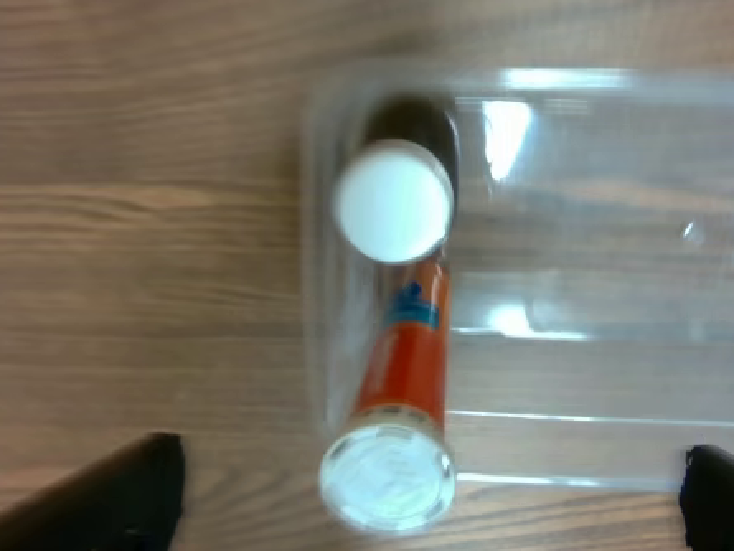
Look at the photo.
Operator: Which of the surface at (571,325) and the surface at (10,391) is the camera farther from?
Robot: The surface at (10,391)
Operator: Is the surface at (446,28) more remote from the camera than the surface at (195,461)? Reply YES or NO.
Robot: NO
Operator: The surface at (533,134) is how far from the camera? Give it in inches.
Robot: 9.1 inches
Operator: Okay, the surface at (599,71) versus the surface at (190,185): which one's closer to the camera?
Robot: The surface at (599,71)
